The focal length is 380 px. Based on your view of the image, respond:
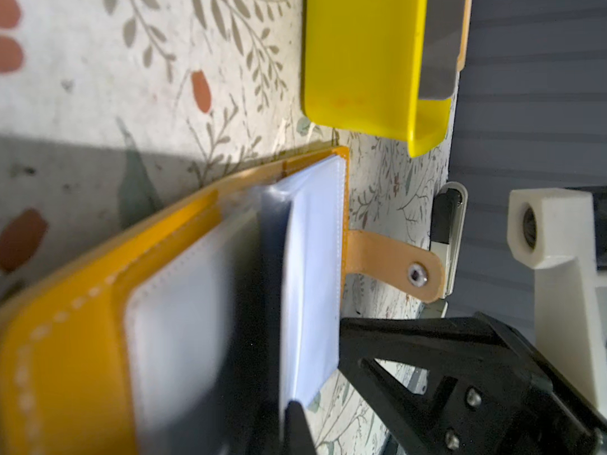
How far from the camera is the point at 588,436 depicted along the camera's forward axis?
0.147 metres

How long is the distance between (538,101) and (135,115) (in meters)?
0.691

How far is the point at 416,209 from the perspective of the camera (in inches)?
15.94

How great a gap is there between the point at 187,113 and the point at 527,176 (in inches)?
26.26

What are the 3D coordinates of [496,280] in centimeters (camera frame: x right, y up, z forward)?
(32.3, -8.2, 66.4)

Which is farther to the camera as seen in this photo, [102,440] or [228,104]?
[228,104]

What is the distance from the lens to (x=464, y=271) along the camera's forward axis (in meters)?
0.685

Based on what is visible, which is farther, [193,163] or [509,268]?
[509,268]

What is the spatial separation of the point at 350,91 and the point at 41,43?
8.8 cm

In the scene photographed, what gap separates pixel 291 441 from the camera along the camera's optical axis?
80 millimetres

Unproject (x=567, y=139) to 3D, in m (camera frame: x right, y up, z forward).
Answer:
(0.401, 0.128, 0.600)

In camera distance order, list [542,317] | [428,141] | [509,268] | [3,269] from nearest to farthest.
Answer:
[3,269], [428,141], [542,317], [509,268]

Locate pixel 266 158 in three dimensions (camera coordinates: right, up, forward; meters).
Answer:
(-0.012, 0.021, 0.119)

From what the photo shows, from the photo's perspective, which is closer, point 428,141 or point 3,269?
point 3,269

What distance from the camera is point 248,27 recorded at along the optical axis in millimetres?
101

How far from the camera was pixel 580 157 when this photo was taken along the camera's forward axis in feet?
1.955

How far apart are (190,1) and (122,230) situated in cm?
4.9

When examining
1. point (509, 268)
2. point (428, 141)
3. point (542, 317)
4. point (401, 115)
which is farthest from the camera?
point (509, 268)

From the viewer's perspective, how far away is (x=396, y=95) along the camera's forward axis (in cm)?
11.2

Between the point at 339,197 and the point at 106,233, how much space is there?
108 millimetres

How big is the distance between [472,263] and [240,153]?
2.143ft

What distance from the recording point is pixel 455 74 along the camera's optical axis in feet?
0.459

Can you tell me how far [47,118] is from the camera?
0.057 meters
